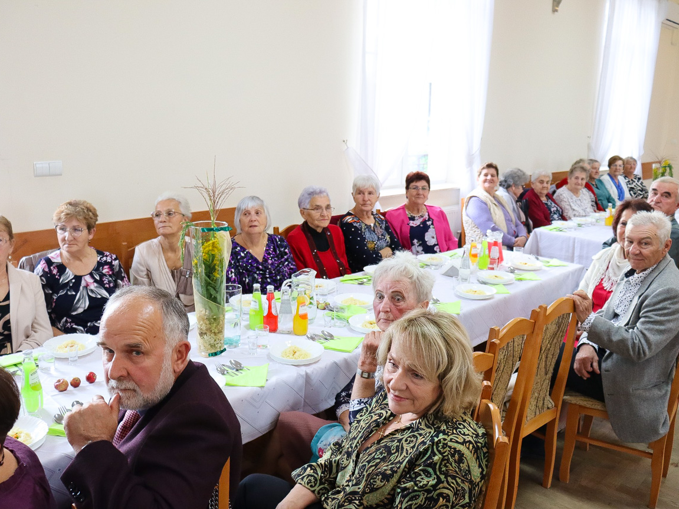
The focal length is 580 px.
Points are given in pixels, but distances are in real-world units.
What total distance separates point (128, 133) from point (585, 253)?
3.77 metres

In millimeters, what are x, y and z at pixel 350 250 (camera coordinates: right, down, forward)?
(79, -26, 4358)

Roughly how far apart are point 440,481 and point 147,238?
304cm

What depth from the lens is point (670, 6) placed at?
9.58 metres

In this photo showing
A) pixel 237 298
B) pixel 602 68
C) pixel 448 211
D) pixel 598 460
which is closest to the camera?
pixel 237 298

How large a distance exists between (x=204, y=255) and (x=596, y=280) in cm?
235

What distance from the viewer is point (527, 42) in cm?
708

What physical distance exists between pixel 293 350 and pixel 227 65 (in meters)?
2.60

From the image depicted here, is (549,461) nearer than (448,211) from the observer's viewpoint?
Yes

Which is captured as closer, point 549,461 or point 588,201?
point 549,461

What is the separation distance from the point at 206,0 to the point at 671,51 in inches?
376

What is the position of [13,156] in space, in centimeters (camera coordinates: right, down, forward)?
(-186, -56, 328)

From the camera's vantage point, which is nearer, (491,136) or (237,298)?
(237,298)

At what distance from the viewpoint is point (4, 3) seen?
3.12 meters

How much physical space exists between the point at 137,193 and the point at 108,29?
102cm

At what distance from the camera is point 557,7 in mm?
7336

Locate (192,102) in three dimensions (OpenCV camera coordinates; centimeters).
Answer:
(-102, -105, 402)

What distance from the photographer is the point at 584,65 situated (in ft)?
27.3

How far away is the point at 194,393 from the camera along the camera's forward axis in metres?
1.44

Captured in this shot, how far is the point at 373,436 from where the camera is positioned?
171 centimetres

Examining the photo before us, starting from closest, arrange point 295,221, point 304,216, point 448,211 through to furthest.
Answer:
point 304,216 < point 295,221 < point 448,211

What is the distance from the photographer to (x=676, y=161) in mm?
10876

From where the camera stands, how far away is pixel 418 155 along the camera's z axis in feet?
20.8
